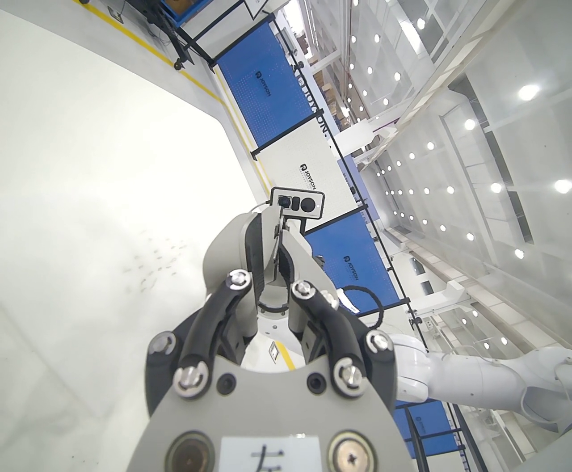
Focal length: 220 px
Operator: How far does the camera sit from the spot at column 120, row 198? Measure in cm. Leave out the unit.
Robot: 26.5
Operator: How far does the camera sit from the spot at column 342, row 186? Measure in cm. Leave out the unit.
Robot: 278.0
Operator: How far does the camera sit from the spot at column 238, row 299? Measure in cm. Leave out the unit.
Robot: 8.7
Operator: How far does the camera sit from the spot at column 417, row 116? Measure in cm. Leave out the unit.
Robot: 513.7
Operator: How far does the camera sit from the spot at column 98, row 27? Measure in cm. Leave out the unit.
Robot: 123.5
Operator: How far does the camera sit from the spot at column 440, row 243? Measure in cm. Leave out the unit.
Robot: 606.6
